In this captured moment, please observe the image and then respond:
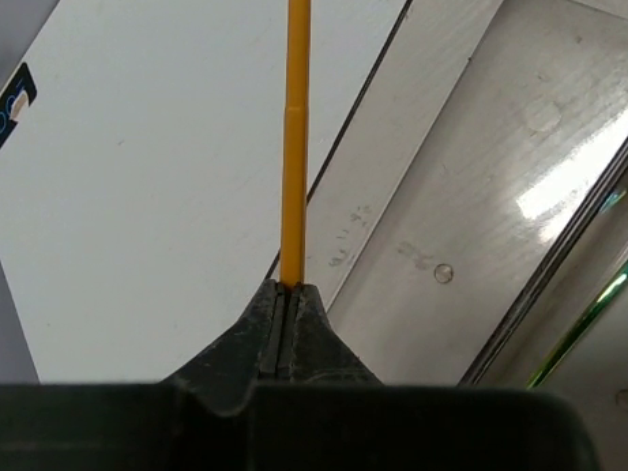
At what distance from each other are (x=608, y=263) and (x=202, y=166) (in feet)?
0.674

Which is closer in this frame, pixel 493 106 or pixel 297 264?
pixel 297 264

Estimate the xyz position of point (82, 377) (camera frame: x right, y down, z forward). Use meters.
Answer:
(-0.157, 0.097, 0.360)

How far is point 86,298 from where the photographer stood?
1.174 ft

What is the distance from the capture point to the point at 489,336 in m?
0.208

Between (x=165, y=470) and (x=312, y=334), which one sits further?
(x=312, y=334)

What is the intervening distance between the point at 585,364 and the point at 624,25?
121mm

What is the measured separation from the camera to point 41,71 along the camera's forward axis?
1.268 ft

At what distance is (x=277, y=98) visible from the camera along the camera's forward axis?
0.270 m

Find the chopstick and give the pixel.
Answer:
[293,95]

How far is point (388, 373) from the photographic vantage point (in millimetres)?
234

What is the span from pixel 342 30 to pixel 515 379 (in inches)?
6.68

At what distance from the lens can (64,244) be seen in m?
0.371

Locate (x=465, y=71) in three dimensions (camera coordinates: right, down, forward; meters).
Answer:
(0.061, -0.067, 0.216)

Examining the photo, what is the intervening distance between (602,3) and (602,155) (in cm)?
5.5

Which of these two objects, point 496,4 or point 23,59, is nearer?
point 496,4

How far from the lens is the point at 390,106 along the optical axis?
0.762 ft

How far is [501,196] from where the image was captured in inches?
8.21
